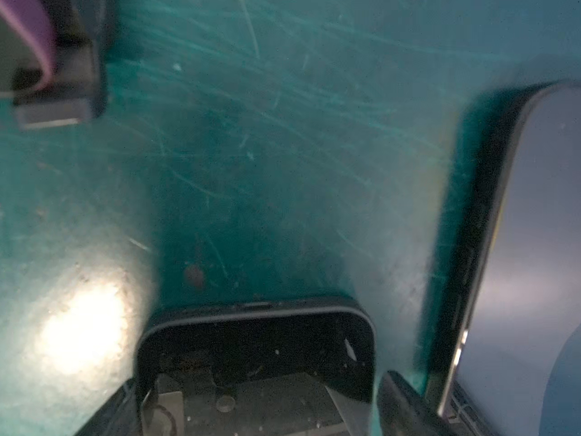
Estimate the distance between the camera and the flat phone at (256, 420). Report lengths in cm.
8.6 cm.
What's the distance between the surface at (440, 8) and the flat phone at (256, 420)? Report lengths in cm.
11.2 cm.
How far away from the viewer does the surface at (409, 244) sit? Report lengths in cm.
9.6 cm.
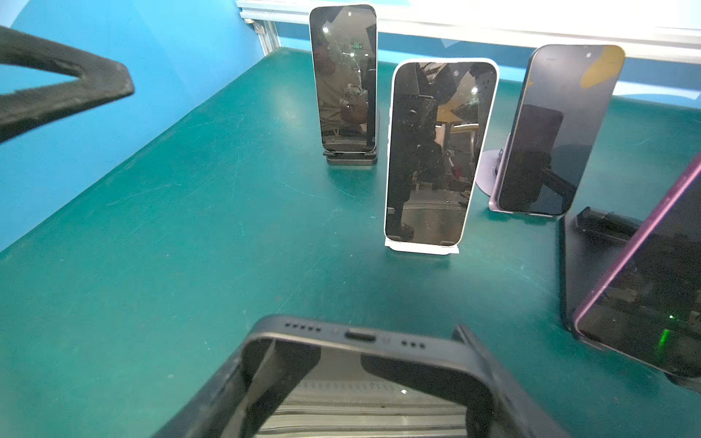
Estimate the distance between the camera and the surface at (336, 326). Report lengths in cm.
8.7 cm.
What's the distance between the surface at (336, 326) and the surface at (190, 254)? Report lengths in cm.
25.8 cm.
How far away from the viewer does the surface at (311, 231) sit? Report lengths in cm.
27.9 cm.
